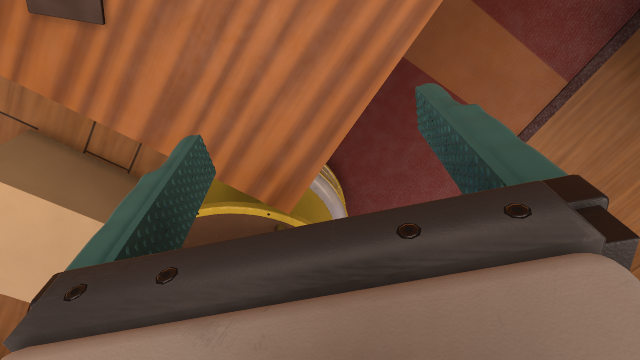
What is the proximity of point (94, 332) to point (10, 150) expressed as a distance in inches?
48.32

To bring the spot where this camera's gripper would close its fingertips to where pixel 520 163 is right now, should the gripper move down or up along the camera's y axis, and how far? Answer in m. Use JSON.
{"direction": "down", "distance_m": 0.021}

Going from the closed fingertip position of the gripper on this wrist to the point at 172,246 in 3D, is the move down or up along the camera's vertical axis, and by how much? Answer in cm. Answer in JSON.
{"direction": "down", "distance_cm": 5.1}

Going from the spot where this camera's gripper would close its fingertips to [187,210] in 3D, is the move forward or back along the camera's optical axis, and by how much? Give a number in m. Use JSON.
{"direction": "back", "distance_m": 0.032}

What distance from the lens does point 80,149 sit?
111.8 cm

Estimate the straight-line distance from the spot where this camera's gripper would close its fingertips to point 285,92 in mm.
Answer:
412

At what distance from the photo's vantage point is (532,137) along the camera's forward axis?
3.846 feet

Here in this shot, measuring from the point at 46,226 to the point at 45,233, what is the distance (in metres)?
0.026

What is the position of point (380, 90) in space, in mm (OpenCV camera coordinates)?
(180, -266, 1046)

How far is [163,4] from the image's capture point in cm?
50.4

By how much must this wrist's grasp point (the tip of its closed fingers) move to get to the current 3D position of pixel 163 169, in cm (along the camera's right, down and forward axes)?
(-6.1, 2.1, -3.4)

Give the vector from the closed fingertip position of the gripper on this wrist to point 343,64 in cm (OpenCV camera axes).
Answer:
(4.2, -15.8, 37.3)

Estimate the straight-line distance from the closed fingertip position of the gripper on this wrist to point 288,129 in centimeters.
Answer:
43.1

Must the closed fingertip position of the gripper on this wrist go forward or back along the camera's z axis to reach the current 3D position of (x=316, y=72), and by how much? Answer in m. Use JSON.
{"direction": "forward", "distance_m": 0.378}

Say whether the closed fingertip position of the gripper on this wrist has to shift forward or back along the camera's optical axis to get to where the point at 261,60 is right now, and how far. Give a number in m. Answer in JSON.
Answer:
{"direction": "forward", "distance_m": 0.364}

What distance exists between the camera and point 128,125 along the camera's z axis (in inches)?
23.25

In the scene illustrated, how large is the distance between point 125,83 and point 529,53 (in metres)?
1.040

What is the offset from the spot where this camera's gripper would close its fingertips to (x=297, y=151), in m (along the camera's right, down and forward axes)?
(-0.035, -0.026, 0.445)

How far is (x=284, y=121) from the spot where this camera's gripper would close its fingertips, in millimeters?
426

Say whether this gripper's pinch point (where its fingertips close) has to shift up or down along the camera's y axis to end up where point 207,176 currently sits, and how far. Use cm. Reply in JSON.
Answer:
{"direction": "down", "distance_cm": 2.3}
